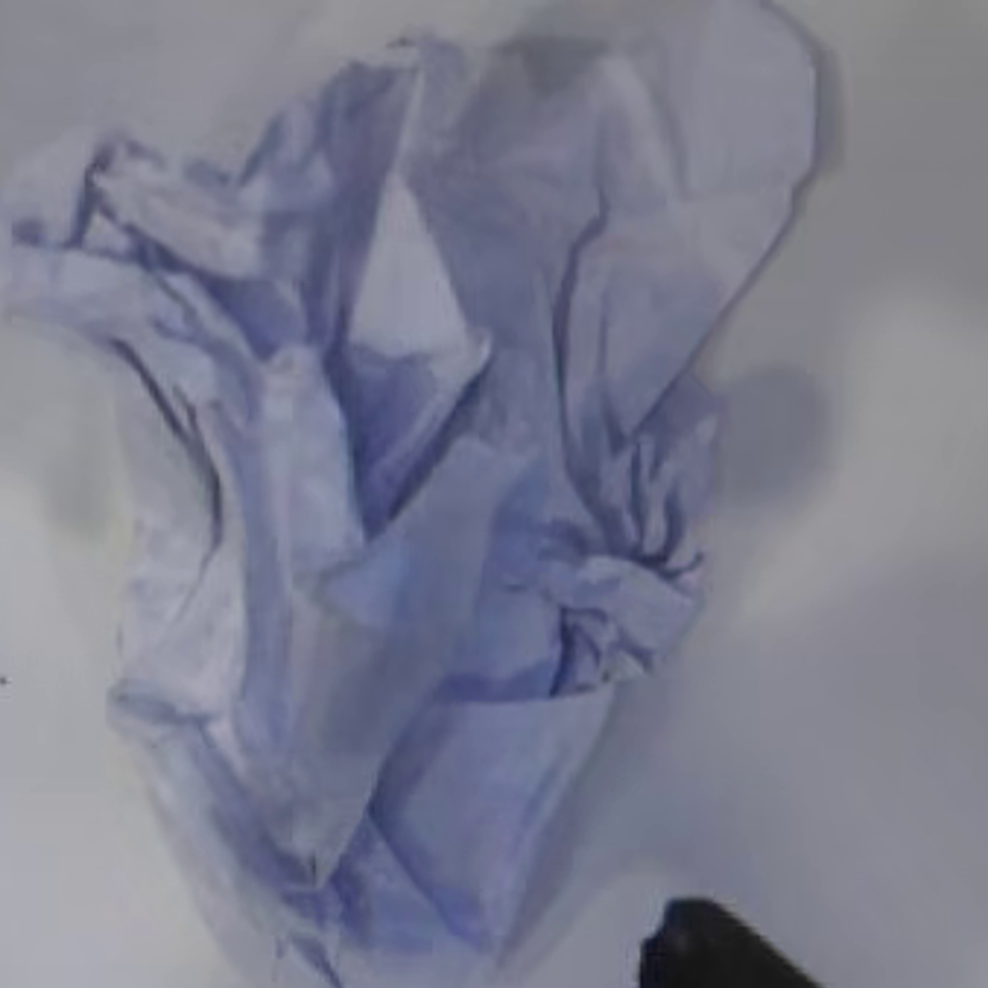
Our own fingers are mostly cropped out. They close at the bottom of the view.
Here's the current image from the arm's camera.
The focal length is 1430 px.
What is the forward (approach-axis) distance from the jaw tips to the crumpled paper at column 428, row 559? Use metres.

0.025 metres ahead.

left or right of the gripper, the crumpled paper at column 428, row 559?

It's right for the crumpled paper at column 428, row 559.

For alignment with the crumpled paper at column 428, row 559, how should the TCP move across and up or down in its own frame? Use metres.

The gripper should go 0.014 metres right and 0.026 metres up.

